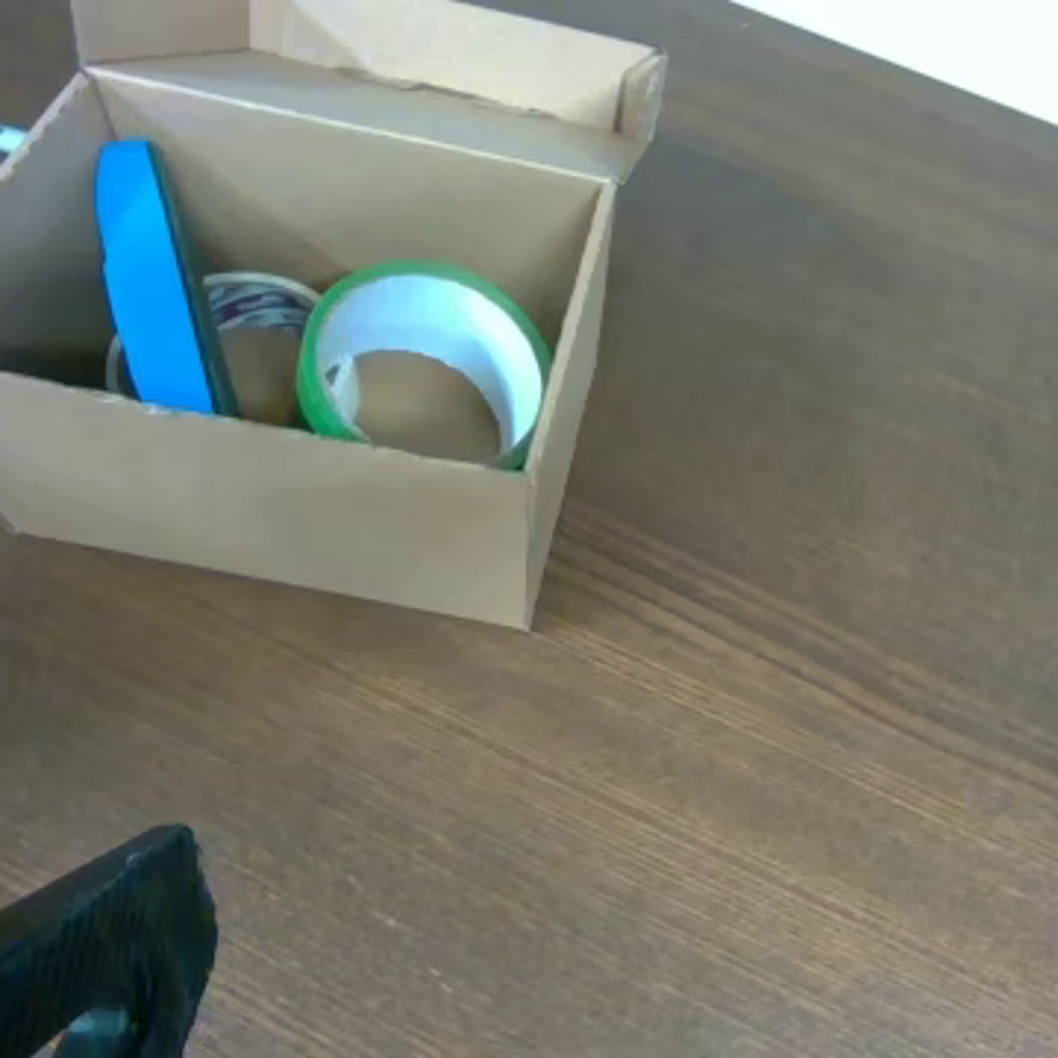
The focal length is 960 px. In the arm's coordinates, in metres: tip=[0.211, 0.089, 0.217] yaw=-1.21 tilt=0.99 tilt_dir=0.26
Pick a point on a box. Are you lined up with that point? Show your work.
Box: pixel (377, 130)
Spot straight below the gripper: (560, 1038)
Offset right in the picture ≈ -0.090 m
Offset up in the picture ≈ 0.277 m
Picture right, in the arm's axes = (cos(yaw), sin(yaw)) = (cos(-1.21), sin(-1.21)) = (0.353, -0.936)
Picture up, in the arm's axes = (-sin(yaw), cos(yaw)) = (0.936, 0.353)
Move = offset right × picture right + offset up × picture up = -0.090 × (0.353, -0.936) + 0.277 × (0.936, 0.353) = (0.228, 0.182) m
New position = tip + move = (0.211, 0.089) + (0.228, 0.182) = (0.439, 0.271) m
Distance to move = √(0.228² + 0.182²) = 0.292 m
Lined up (within 0.02 m)? 0.292 ≥ 0.02, so no
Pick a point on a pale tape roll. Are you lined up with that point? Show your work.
Pale tape roll: pixel (409, 307)
Spot straight below the gripper: (560, 1038)
Offset right in the picture ≈ -0.076 m
Offset up in the picture ≈ 0.238 m
Picture right, in the arm's axes = (cos(yaw), sin(yaw)) = (cos(-1.21), sin(-1.21)) = (0.353, -0.936)
Picture up, in the arm's axes = (-sin(yaw), cos(yaw)) = (0.936, 0.353)
Move = offset right × picture right + offset up × picture up = -0.076 × (0.353, -0.936) + 0.238 × (0.936, 0.353) = (0.196, 0.155) m
New position = tip + move = (0.211, 0.089) + (0.196, 0.155) = (0.407, 0.244) m
Distance to move = √(0.196² + 0.155²) = 0.250 m
Lined up (within 0.02 m)? 0.250 ≥ 0.02, so no
